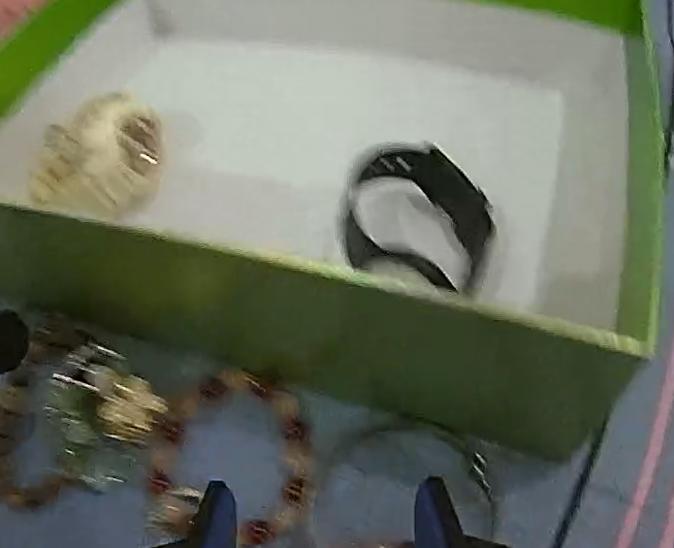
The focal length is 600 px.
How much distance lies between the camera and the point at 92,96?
30.9cm

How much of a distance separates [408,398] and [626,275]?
0.247ft

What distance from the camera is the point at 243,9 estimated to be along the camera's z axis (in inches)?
12.38

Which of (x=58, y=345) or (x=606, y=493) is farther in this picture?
(x=58, y=345)

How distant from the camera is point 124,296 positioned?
0.189m

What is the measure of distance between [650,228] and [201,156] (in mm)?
200

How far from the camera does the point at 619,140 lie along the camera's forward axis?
216 millimetres

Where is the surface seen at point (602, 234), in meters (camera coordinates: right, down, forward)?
(0.107, -0.018, 0.225)

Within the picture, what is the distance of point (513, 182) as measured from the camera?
0.246 metres

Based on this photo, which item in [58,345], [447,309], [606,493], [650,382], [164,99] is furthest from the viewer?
[164,99]

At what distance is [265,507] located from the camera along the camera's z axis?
17.6 centimetres

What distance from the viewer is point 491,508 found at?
169 millimetres

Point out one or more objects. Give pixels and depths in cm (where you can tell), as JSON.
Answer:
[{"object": "black watch", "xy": [422, 219], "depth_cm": 23.8}, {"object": "red bead bracelet", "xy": [242, 452]}, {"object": "cream watch", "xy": [102, 156], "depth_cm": 23.0}, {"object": "silver bangle", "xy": [398, 491]}, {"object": "thin dark cable", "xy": [592, 452]}]

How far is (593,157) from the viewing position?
252mm

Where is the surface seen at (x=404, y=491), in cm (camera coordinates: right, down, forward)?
(2.1, 6.7, 17.5)

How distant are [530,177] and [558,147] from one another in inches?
1.03

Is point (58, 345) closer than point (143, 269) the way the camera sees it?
No

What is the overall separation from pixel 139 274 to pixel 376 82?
176 mm
